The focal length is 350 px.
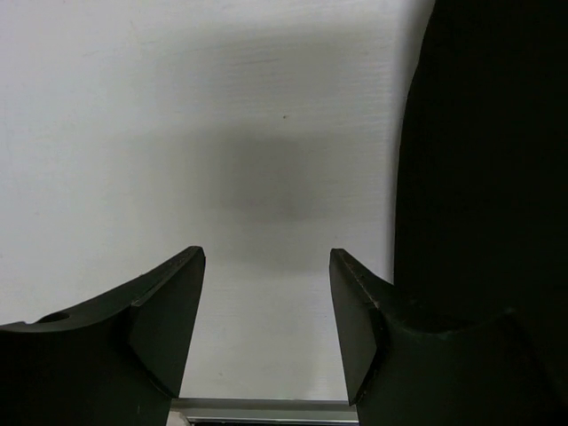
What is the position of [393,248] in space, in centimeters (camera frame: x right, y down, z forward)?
(7.7, 2.1, 22.9)

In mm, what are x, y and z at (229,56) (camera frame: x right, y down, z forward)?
(-23, -77, 167)

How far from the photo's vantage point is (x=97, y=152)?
0.673ft

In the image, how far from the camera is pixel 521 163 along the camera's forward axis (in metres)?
0.18

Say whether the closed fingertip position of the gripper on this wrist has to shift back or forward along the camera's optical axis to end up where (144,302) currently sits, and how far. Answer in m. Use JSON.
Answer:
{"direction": "back", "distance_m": 0.062}

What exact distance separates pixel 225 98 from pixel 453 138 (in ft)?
0.39

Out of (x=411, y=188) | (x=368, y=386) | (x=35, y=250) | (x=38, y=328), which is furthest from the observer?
(x=35, y=250)

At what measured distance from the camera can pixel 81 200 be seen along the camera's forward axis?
227 mm

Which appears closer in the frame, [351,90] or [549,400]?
[549,400]

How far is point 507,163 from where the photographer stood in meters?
0.18

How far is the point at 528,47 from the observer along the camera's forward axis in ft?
0.50

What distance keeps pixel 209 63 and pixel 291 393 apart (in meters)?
0.31

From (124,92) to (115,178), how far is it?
0.06 m

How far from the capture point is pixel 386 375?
0.234 ft

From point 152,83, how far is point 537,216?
0.23 meters

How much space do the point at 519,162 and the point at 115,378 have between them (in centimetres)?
20.6

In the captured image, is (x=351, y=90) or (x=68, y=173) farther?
(x=68, y=173)

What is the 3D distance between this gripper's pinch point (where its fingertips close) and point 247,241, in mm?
88

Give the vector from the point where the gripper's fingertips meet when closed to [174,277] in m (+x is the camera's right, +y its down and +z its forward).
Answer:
(-0.027, 0.003, -0.039)

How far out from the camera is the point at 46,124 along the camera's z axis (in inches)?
7.76

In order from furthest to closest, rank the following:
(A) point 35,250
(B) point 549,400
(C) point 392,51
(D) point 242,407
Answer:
(D) point 242,407, (A) point 35,250, (C) point 392,51, (B) point 549,400

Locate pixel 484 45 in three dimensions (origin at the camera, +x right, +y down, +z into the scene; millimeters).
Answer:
(92, -76, 153)

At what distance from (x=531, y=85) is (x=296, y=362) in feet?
0.87

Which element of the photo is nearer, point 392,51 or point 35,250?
point 392,51

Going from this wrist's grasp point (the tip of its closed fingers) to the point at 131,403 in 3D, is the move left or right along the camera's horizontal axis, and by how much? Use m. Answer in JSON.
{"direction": "left", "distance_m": 0.029}

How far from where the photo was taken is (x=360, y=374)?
9.2 centimetres

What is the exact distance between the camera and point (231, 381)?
0.34 metres
